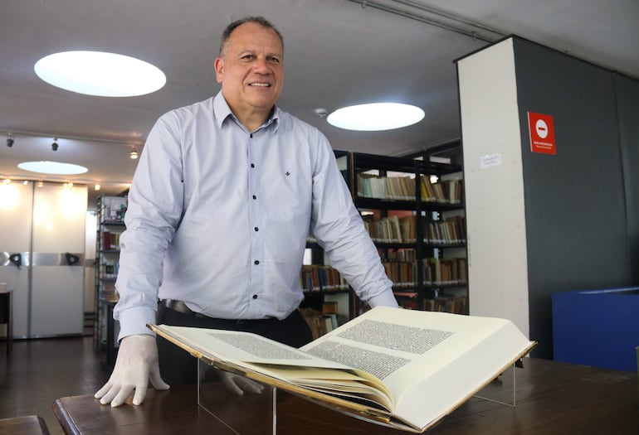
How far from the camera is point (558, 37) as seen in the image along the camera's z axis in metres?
4.06

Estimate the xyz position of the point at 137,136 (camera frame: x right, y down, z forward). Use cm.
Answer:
(-258, -115, 715)

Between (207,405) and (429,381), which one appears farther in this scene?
(207,405)

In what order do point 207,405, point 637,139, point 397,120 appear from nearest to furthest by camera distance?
point 207,405
point 637,139
point 397,120

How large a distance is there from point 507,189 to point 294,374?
303cm

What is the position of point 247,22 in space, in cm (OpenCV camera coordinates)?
(-21, -57, 148)

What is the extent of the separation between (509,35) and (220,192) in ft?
10.2

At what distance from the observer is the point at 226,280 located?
140 centimetres

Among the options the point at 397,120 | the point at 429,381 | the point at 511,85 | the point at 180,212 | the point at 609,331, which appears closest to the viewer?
the point at 429,381

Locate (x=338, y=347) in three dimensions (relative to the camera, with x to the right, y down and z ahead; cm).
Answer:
(3, 22, 83)

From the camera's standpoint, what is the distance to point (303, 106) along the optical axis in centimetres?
586

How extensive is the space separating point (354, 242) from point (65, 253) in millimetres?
9946

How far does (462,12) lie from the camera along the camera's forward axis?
3.64m

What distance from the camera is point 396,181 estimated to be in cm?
577

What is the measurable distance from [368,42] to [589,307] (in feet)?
8.57

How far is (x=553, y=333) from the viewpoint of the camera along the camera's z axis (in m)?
2.99

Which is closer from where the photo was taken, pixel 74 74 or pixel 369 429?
pixel 369 429

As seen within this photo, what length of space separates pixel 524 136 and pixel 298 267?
2.33m

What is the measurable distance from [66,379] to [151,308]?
17.7 feet

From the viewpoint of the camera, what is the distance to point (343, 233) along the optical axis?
1.48 metres

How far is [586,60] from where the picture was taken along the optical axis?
3.79 meters

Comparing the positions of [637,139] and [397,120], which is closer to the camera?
[637,139]

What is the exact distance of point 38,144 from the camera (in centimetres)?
749
